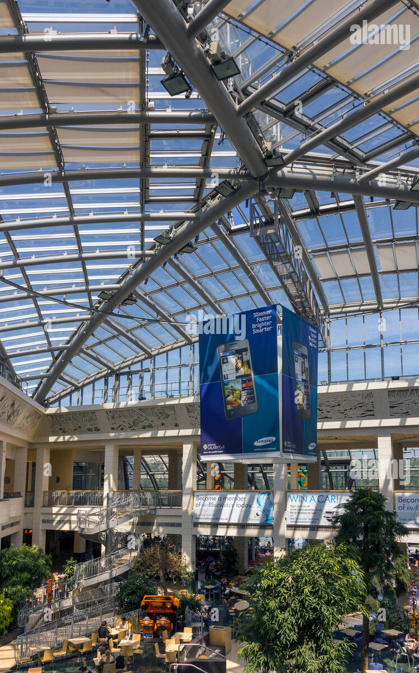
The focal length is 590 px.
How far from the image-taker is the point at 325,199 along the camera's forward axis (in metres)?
22.4

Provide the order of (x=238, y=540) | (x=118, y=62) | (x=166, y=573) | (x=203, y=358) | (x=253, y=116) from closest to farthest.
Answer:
(x=118, y=62) → (x=253, y=116) → (x=203, y=358) → (x=166, y=573) → (x=238, y=540)

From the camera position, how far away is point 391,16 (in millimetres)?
12302

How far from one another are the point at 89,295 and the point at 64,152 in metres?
11.0

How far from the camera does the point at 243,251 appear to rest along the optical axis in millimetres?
25304

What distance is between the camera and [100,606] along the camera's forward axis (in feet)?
75.5

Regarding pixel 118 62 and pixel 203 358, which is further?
pixel 203 358

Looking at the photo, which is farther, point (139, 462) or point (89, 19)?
point (139, 462)

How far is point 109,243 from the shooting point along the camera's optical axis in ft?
75.1

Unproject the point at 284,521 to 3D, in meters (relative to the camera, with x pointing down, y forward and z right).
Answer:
(8.02, 25.49, 3.28)

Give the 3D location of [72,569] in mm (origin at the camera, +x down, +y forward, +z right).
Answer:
(11224, 28439, -6606)

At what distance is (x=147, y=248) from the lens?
24.0 meters

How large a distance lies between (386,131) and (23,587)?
2150cm

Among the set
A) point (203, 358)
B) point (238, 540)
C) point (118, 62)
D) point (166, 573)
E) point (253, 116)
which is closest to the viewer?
point (118, 62)

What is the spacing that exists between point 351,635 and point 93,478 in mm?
33250

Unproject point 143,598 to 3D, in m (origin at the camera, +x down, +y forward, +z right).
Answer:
(9.88, 22.21, -2.50)

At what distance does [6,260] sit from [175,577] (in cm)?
1575

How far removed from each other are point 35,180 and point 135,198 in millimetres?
3785

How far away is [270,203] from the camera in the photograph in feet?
67.0

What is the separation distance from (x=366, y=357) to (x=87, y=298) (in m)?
13.6

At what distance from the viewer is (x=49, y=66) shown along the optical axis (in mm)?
13443

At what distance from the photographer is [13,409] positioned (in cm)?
3068

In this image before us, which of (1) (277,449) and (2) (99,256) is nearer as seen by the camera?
(1) (277,449)
